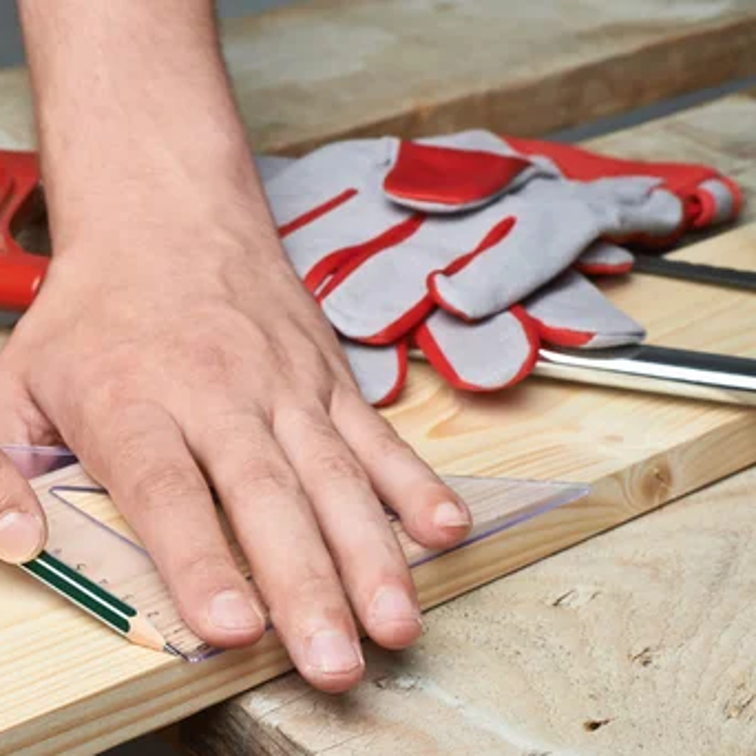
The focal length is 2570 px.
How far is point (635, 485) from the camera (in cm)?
70.8
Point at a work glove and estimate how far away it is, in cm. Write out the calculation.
Position in the image: (476, 246)
Edges: (295, 259), (737, 211)
Apparent size = sqrt((737 - 295)**2 + (259 - 211)**2) = 445 px
Physical size ~ 13.6 cm
Distance from the camera = focal length * physical size / apparent size = 2570 * 13.6 / 445 = 78.5 cm
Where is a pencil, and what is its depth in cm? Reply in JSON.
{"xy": [34, 567], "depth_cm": 65.6}
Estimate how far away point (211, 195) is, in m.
0.77
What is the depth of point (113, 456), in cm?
69.3
